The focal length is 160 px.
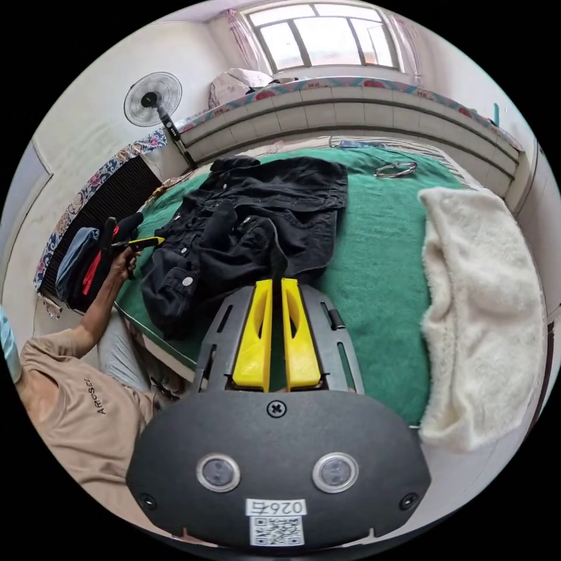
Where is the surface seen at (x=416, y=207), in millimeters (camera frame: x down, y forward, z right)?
(-168, 272, 308)

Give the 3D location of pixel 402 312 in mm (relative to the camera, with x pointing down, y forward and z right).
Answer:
(46, 204, 182)

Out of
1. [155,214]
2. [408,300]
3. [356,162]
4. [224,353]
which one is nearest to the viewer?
[224,353]

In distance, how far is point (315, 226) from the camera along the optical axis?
295 mm

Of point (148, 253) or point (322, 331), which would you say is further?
point (148, 253)

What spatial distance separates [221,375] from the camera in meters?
0.06

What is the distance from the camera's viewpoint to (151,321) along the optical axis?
1.102ft

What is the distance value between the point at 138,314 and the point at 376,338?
0.58 meters

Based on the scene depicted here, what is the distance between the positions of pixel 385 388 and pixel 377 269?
0.18 meters

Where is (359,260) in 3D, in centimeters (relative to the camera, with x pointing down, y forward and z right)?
(-3.8, 26.5, 13.5)

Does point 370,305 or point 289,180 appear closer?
point 370,305

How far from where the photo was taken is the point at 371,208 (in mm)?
308

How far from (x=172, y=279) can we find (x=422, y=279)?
44.6 centimetres

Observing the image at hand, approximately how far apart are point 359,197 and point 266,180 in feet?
0.90

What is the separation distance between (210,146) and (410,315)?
196.2 centimetres

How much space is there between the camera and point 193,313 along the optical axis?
26.6cm

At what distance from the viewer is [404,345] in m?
0.18

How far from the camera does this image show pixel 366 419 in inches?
1.53

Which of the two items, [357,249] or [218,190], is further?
[218,190]

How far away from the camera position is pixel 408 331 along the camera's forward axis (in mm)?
188

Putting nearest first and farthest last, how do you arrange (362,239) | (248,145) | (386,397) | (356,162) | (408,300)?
(386,397) < (408,300) < (362,239) < (356,162) < (248,145)

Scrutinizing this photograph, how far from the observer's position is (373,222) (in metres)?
0.29

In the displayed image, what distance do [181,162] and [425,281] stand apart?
2.14 meters
